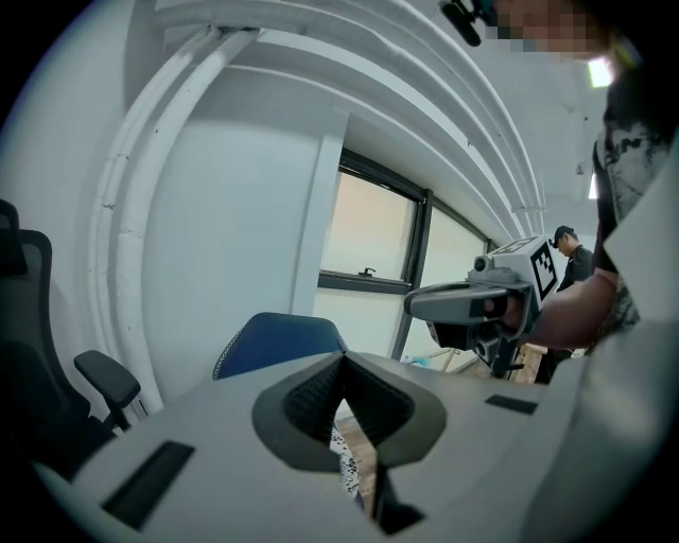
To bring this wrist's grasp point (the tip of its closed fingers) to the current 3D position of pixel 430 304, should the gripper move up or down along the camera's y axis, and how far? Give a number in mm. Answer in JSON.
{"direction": "up", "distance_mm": 22}

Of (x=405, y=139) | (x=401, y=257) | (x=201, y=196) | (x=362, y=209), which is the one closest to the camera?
(x=201, y=196)

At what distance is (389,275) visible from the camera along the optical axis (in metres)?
1.102

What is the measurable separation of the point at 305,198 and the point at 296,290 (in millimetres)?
352

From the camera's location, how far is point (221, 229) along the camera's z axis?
47.8 cm

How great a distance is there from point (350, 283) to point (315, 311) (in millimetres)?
259

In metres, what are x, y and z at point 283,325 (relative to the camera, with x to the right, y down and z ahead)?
(-0.169, 0.160, 0.463)

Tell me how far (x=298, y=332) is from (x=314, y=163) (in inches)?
24.45

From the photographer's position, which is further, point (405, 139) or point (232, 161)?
point (405, 139)

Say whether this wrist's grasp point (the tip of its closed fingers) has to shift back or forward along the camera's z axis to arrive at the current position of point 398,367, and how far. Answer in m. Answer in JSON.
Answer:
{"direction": "back", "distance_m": 0.032}

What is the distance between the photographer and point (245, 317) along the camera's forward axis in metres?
0.549

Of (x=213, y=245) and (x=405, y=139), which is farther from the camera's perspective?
(x=405, y=139)

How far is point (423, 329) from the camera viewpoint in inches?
50.20

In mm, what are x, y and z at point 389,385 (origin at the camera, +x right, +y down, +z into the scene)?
(23, 51, 62)

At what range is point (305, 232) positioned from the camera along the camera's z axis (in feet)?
1.917

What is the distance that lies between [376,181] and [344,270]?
0.594m

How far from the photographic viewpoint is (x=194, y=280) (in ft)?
1.517

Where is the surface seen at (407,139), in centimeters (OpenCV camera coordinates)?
(36.9, -71.6, 67.0)

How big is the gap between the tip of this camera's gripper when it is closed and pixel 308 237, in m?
0.533

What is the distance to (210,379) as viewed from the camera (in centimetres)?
50.9

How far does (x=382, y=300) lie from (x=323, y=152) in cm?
92.7

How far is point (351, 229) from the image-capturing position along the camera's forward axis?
943mm

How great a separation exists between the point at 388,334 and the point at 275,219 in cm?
109.0

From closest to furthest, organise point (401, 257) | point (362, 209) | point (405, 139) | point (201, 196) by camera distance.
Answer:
1. point (201, 196)
2. point (405, 139)
3. point (362, 209)
4. point (401, 257)

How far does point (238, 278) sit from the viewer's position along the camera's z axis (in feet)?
1.719

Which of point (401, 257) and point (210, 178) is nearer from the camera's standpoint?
point (210, 178)

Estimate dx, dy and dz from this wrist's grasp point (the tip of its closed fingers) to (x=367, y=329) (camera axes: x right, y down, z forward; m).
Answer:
(0.190, 0.338, 0.953)
